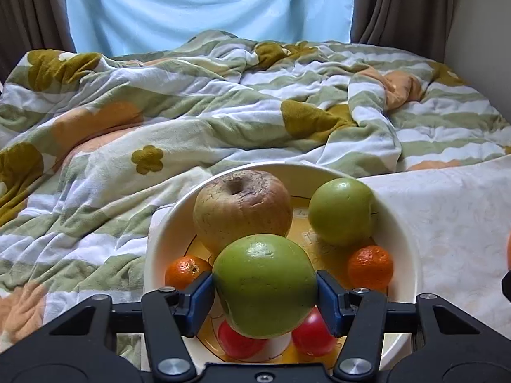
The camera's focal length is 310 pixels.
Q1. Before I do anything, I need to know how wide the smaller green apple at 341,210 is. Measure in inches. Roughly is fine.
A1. Roughly 2 inches

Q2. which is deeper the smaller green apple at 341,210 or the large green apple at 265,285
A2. The smaller green apple

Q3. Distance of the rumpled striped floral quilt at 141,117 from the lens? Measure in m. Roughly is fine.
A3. Roughly 0.69 metres

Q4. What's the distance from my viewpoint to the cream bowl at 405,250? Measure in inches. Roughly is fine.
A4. Roughly 8 inches

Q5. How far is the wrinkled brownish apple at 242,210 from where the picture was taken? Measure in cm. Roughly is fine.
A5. Roughly 19 centimetres

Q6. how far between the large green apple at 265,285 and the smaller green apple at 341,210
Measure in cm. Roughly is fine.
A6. Roughly 11 centimetres

